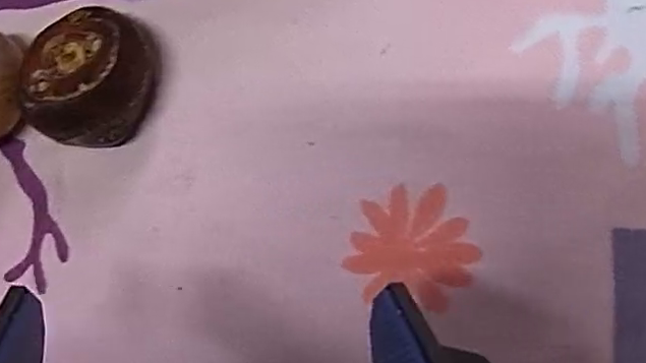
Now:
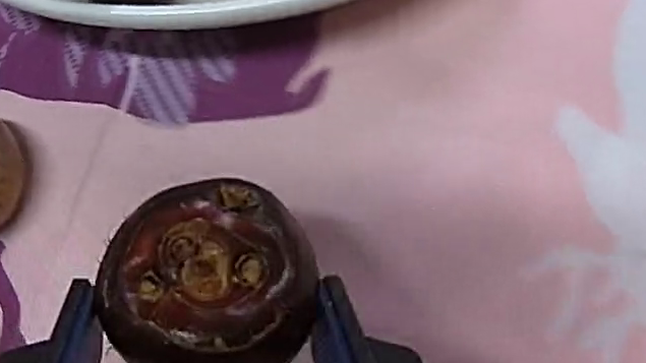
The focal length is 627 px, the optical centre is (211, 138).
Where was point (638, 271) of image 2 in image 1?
[634, 25]
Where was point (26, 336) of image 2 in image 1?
[56, 217]
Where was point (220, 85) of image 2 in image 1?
out of view
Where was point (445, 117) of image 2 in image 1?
out of view
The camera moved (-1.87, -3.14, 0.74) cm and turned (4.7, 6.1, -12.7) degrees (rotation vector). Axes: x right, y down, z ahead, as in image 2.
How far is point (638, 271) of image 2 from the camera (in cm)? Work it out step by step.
Same point in image 1: (634, 25)
Lens distortion: too large to triangulate
Depth ≈ 14.1 cm
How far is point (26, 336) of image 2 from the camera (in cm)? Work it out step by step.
Same point in image 1: (56, 217)
Lens distortion: too large to triangulate
Depth ≈ 16.9 cm
